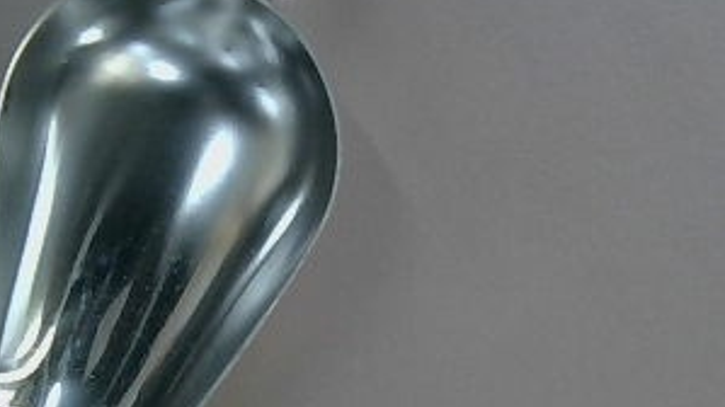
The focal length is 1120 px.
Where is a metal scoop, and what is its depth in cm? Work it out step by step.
Pixel: (161, 151)
Edge pixels: (15, 56), (333, 110)
Size in pixels = √((333 - 15)² + (110 - 56)²) = 323 px
True size ≈ 8.8 cm
Depth = focal length × true size / size in pixels = 1120 × 8.8 / 323 = 30.5 cm
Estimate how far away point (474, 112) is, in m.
0.348
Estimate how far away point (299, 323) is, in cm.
35.0
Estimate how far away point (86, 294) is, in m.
0.327
